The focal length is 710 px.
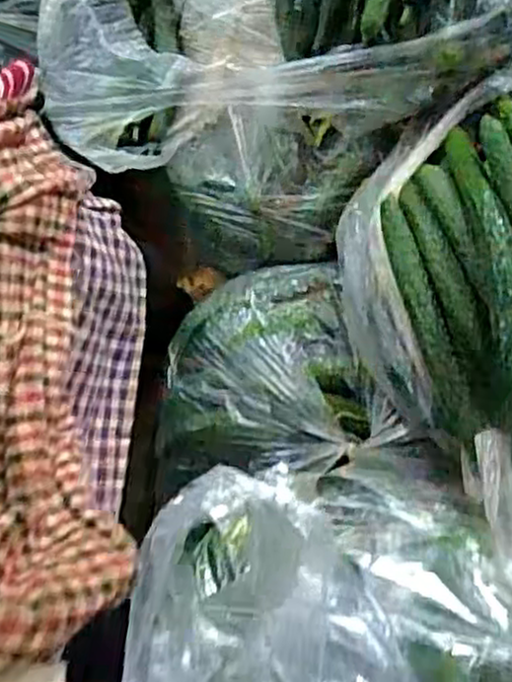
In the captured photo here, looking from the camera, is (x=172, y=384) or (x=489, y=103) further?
(x=172, y=384)

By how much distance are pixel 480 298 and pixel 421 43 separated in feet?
0.939

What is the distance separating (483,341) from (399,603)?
0.252 metres

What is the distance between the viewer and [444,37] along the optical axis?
0.693 m

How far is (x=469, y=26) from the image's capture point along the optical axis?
0.685 m

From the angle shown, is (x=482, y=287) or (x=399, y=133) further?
(x=399, y=133)

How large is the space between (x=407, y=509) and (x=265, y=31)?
595mm

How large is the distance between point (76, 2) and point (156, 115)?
211mm

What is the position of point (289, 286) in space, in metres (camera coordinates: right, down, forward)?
(0.039, -0.064, 0.808)

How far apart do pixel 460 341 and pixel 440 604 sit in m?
0.241

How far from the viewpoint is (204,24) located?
2.976 feet

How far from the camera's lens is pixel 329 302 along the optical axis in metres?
0.784

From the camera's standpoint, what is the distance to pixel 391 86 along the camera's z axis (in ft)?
2.407

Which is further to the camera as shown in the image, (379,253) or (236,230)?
(236,230)

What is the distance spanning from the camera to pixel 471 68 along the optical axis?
704mm

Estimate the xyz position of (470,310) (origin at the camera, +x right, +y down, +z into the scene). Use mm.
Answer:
(200, -29, 650)

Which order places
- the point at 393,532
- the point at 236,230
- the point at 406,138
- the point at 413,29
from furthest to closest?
the point at 236,230 → the point at 406,138 → the point at 413,29 → the point at 393,532

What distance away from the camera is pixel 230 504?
1.357 feet

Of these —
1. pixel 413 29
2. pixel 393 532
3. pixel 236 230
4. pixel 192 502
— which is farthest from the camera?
pixel 236 230

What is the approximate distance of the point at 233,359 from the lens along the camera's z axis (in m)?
0.784

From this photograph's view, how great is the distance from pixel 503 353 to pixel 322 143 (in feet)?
1.120

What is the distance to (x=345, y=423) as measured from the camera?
757 millimetres

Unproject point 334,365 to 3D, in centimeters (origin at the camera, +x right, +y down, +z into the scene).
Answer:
(8.5, 2.2, 76.4)
